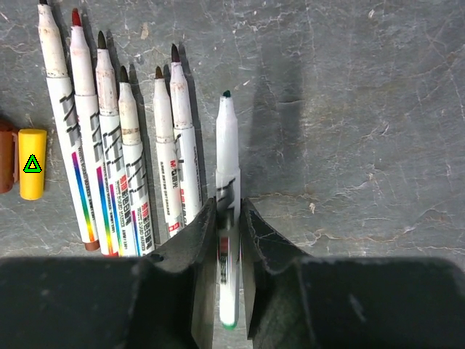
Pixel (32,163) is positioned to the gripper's left.
